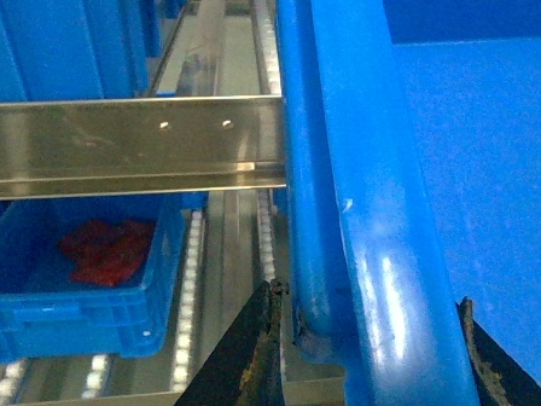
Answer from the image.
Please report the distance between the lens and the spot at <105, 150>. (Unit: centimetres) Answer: 43.6 centimetres.
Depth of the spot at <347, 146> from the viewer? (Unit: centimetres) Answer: 8.5 centimetres.
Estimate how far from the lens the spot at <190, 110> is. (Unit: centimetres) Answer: 42.4 centimetres.
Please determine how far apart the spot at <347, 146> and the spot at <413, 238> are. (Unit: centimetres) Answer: 2.0 centimetres.
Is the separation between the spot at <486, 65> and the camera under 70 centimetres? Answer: Yes.
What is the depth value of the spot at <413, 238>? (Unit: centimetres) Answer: 7.7 centimetres.
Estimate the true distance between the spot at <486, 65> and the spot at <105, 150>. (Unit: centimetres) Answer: 31.4 centimetres.
